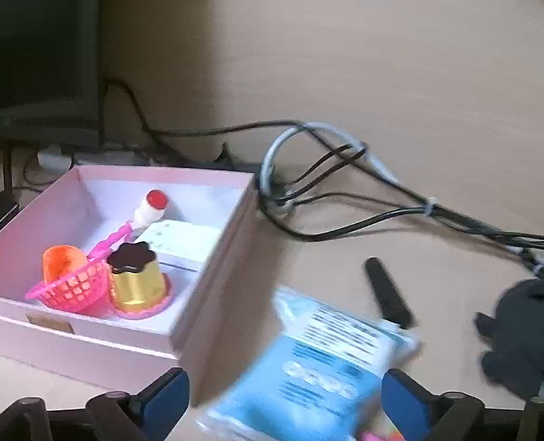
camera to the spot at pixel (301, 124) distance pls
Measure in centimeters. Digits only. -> 36.3
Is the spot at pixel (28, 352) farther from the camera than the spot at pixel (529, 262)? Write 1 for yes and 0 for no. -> 0
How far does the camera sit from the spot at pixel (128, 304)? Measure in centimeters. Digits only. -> 27.8
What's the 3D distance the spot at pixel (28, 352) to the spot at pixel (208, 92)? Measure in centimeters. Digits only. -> 34.2
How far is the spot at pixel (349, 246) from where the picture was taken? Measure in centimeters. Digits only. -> 37.3
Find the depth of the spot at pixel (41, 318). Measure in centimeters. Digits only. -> 20.2
